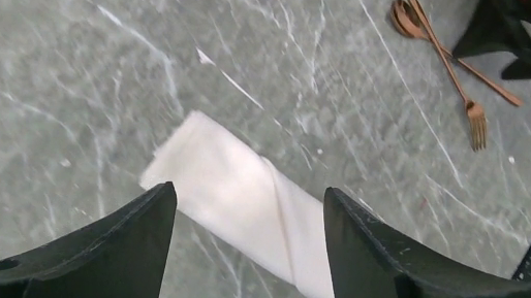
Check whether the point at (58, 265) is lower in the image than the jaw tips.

Yes

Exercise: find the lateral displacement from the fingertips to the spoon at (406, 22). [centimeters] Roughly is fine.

18cm right

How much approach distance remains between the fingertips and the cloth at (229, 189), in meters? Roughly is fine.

0.14m

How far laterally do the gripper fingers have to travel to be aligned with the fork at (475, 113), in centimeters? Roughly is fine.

25cm right

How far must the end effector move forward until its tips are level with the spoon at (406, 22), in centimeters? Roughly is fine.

35cm

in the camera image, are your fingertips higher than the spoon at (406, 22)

No

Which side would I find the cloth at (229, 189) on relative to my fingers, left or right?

Left

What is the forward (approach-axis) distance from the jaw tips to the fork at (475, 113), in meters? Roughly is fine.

0.26m

